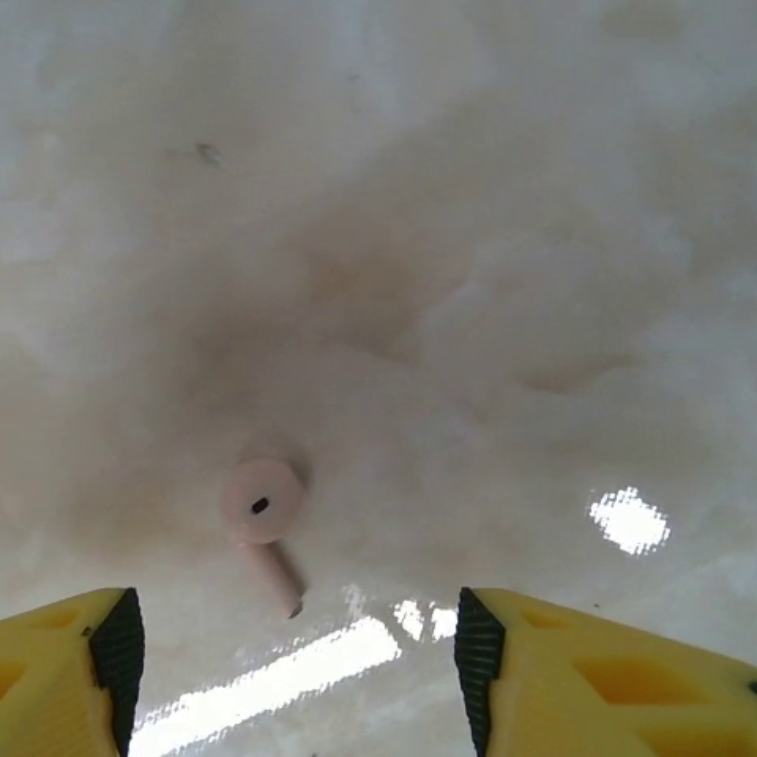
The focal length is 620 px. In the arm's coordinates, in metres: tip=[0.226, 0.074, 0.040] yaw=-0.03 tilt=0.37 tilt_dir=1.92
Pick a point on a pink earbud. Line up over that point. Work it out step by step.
Pink earbud: pixel (264, 508)
Where the gripper would land: (321, 541)
Error right in the picture ≈ -0.012 m
Error up in the picture ≈ 0.006 m
Picture right, in the arm's axes = (cos(yaw), sin(yaw)) = (cos(-0.03), sin(-0.03)) = (1.000, -0.030)
Picture up, in the arm's axes = (-sin(yaw), cos(yaw)) = (0.030, 1.000)
Move = error right × picture right + error up × picture up = -0.012 × (1.000, -0.030) + 0.006 × (0.030, 1.000) = (-0.012, 0.006) m
Goal = tip + move = (0.226, 0.074) + (-0.012, 0.006) = (0.214, 0.080) m
Distance to move = √((-0.012)² + 0.006²) = 0.013 m
Already lined up (within 0.02 m)? 0.013 < 0.02, so yes
